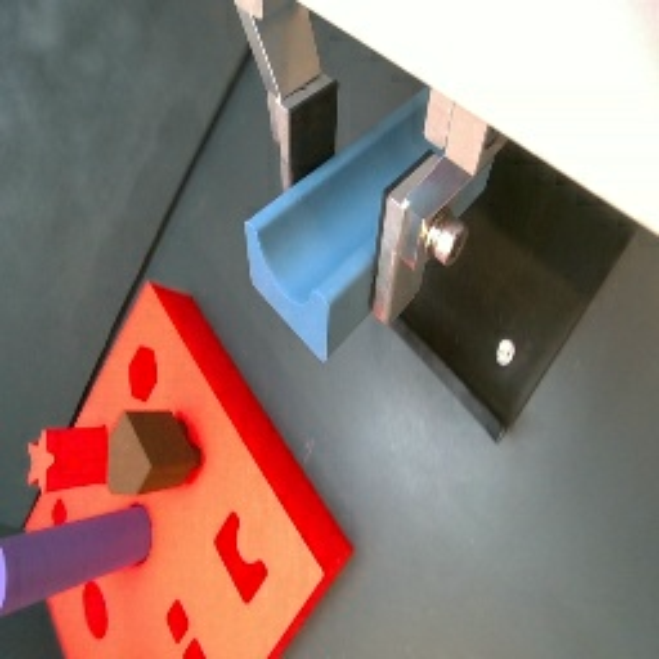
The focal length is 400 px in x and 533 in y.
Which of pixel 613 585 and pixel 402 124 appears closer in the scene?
pixel 402 124

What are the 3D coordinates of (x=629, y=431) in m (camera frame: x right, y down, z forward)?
(0.174, 0.042, 0.226)

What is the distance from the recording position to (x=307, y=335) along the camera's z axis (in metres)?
0.14

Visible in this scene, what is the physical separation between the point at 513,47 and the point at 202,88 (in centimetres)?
36.9

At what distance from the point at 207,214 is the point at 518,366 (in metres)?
0.29

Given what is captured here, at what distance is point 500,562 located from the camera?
0.814 ft

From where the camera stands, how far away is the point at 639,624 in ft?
0.71

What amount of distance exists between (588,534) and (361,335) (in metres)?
0.17

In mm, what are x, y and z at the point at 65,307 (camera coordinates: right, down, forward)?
(-261, -19, 407)

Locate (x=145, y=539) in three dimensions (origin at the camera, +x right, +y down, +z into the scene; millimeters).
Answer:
(-135, 119, 307)

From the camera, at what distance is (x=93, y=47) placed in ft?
1.14

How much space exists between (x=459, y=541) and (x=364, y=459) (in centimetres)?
7.5

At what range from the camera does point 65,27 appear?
1.116 feet

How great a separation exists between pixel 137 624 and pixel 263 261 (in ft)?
0.93

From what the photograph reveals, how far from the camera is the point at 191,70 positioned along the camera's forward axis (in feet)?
1.21

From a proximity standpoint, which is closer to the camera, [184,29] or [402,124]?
[402,124]

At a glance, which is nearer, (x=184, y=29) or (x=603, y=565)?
(x=603, y=565)

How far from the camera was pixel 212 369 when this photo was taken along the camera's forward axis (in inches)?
12.66

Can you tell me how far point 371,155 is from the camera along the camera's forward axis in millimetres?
165

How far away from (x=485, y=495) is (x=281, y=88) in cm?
21.9

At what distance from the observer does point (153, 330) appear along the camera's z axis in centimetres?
33.4

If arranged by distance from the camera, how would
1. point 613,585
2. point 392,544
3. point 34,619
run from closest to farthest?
point 613,585 < point 392,544 < point 34,619

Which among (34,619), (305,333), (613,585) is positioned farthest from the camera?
(34,619)
